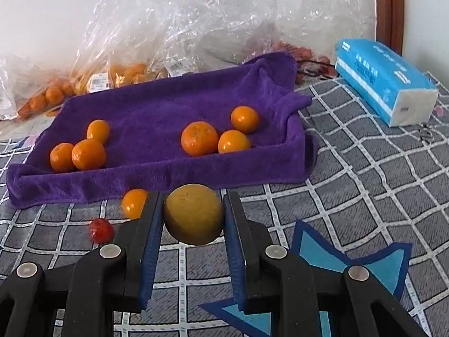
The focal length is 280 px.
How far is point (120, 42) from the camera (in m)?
0.50
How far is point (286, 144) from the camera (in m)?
0.25
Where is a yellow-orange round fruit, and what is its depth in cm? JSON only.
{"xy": [193, 213], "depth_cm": 10.3}
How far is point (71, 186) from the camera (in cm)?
27.6
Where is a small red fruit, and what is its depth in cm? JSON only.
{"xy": [101, 230], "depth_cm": 23.2}
